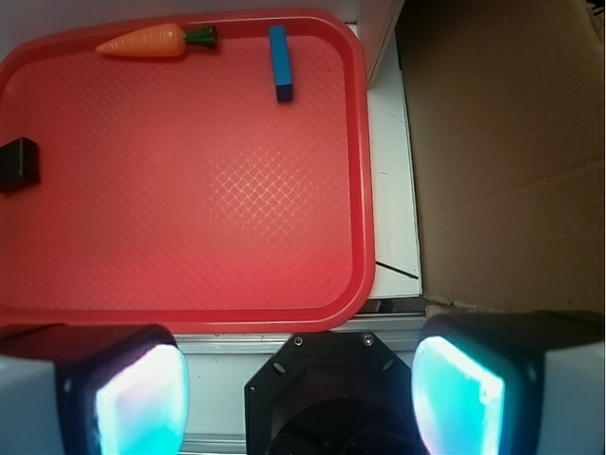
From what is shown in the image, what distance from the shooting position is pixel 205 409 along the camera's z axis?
0.280m

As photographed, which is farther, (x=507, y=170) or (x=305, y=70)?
(x=305, y=70)

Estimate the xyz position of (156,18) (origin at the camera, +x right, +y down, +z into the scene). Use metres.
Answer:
(-0.133, -0.216, 0.299)

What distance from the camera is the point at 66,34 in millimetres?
302

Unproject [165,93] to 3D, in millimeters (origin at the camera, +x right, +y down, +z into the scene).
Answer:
(-123, -139, 306)

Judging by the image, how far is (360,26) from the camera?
297 millimetres

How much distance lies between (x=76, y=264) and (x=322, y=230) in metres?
0.241

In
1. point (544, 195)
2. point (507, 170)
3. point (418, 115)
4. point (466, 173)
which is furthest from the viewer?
point (418, 115)

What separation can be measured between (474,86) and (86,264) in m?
0.352

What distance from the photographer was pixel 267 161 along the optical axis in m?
0.297

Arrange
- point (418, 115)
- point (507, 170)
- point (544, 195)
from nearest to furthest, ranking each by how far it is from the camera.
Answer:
point (544, 195)
point (507, 170)
point (418, 115)

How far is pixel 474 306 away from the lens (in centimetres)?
20.5

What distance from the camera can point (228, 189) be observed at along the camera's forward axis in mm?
295

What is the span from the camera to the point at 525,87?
14.4 cm

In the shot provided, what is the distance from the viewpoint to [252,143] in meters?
0.298

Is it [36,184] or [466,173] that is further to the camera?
[36,184]

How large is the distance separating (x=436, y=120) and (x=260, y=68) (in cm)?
17.4

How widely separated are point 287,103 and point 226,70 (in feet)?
0.233

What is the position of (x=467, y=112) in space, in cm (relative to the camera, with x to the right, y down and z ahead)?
(11.8, -7.9, 19.9)

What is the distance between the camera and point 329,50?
0.305 m

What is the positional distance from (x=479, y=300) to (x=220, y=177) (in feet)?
0.770

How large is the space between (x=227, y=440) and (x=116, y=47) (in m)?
0.393

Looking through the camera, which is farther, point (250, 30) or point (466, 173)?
point (250, 30)
